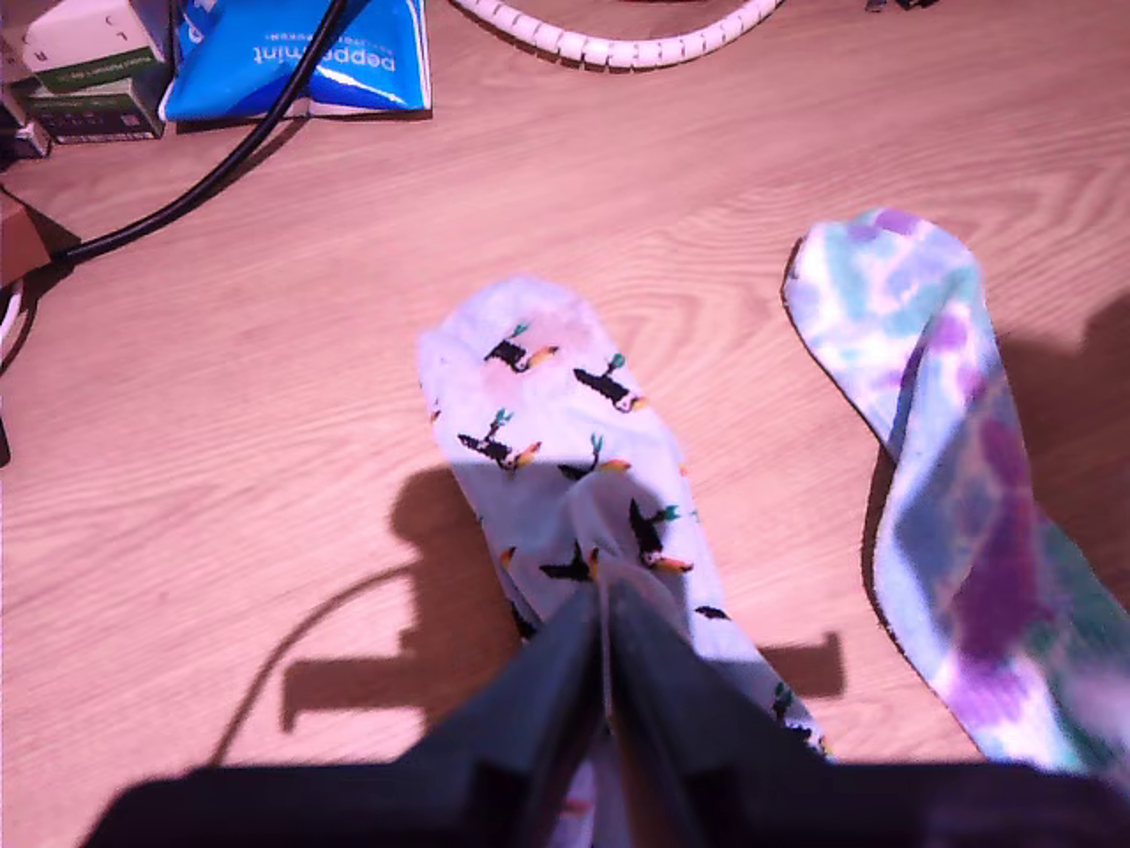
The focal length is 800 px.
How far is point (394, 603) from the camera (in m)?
0.29
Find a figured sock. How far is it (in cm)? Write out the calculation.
Location: (567, 467)
Endpoints: (504, 591), (690, 499)
Size in the image = √((690 - 504)² + (591 - 499)²) = 208 px
True size ≈ 7.3 cm
Depth = focal length · true size / size in the image = 800 · 7.3 / 208 = 28.1 cm
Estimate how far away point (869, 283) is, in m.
0.32
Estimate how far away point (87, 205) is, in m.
0.36
